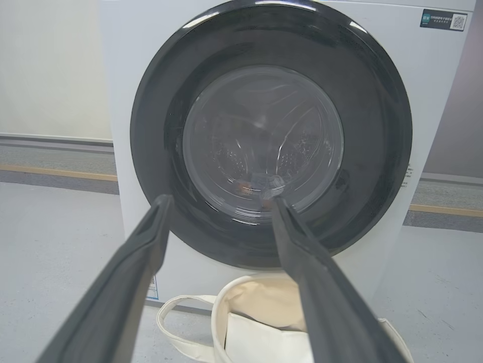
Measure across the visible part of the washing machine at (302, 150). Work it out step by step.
True size ≈ 59.0 cm
Edge pixels: (114, 150), (428, 150)
Size in pixels = 428 − 114 = 314 px
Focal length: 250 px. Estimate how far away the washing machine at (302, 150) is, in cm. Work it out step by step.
Distance from the camera = focal length × true size / size in pixels = 250 × 59.0 / 314 = 47.0 cm
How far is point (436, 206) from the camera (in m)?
1.075
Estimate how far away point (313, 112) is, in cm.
42.9
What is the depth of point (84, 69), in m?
1.354
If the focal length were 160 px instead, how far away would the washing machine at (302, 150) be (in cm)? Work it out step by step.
Distance from the camera = focal length × true size / size in pixels = 160 × 59.0 / 314 = 30.1 cm
